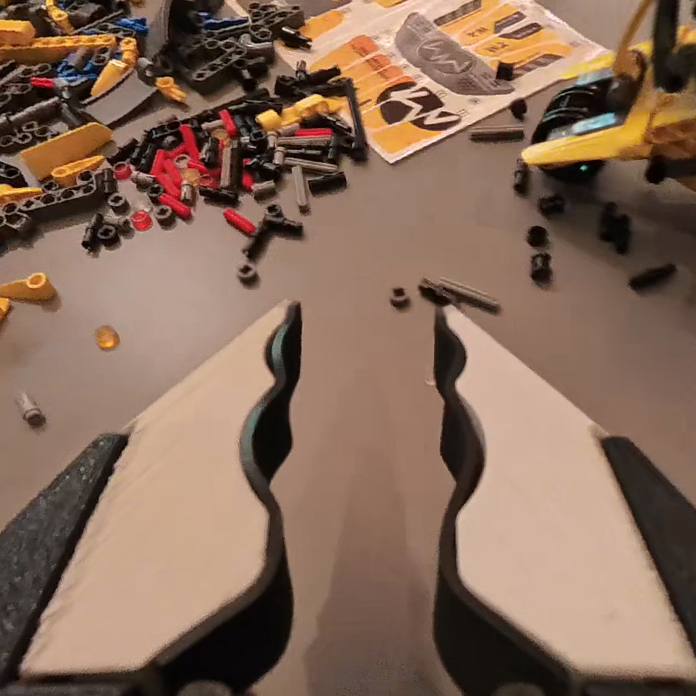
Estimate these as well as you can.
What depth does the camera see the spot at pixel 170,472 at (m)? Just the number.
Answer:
0.088
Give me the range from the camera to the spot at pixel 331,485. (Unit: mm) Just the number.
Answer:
191
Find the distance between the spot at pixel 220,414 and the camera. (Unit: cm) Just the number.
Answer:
9.9
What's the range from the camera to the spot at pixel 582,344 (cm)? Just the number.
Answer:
21.0
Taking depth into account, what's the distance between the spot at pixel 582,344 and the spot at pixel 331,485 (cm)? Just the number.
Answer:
10.0
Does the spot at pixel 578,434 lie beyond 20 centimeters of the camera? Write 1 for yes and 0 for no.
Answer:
0
